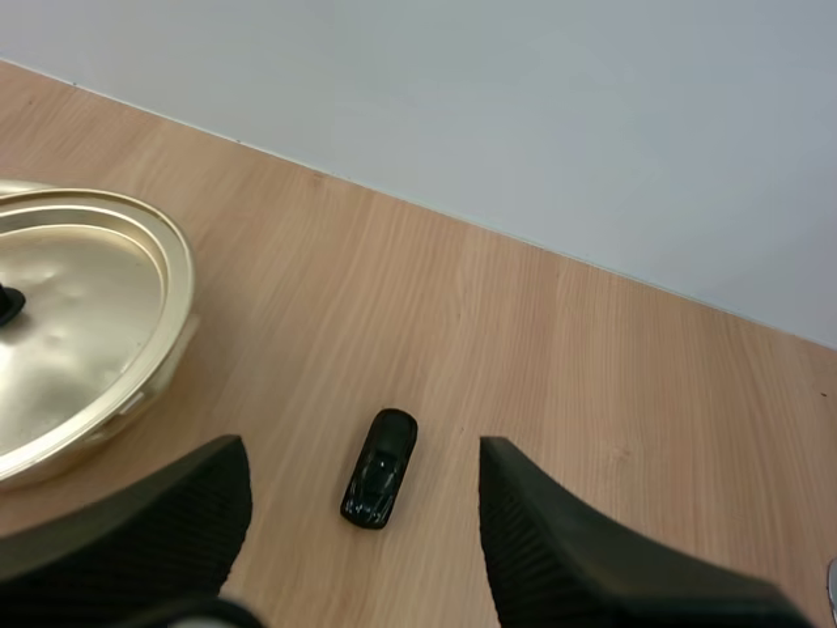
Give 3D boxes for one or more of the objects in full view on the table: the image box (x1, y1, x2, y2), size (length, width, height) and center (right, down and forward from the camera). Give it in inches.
- black toy car: [340, 410, 417, 529]; [2.5, 1.0, 0.8]; [-0.9, 3.5, 11.3] in

